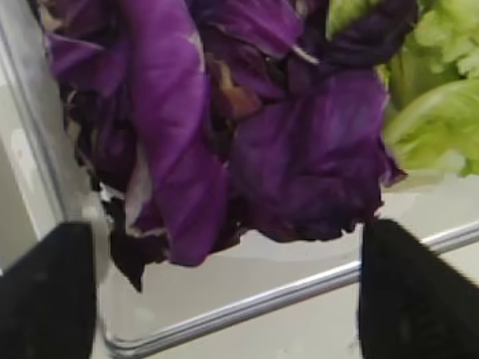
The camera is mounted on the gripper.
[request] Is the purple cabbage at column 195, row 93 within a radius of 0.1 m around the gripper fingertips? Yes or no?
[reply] Yes.
